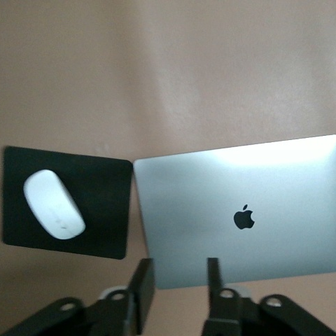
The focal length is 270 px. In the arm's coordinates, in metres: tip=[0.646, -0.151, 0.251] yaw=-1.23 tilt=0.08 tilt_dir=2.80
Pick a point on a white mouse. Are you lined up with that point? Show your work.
White mouse: pixel (54, 204)
Going straight down, the gripper lands at: (199, 187)
Offset right in the picture ≈ -0.215 m
Offset up in the picture ≈ -0.018 m
Picture right, in the arm's axes = (cos(yaw), sin(yaw)) = (cos(-1.23), sin(-1.23)) = (0.334, -0.942)
Picture up, in the arm's axes = (-sin(yaw), cos(yaw)) = (0.942, 0.334)
Move = offset right · picture right + offset up · picture up = -0.215 · (0.334, -0.942) + (-0.018) · (0.942, 0.334) = (-0.089, 0.197) m
Target = tip + move = (0.646, -0.151) + (-0.089, 0.197) = (0.557, 0.046) m
Distance to move = √((-0.089)² + 0.197²) = 0.216 m
Lined up (within 0.02 m)? 0.216 ≥ 0.02, so no
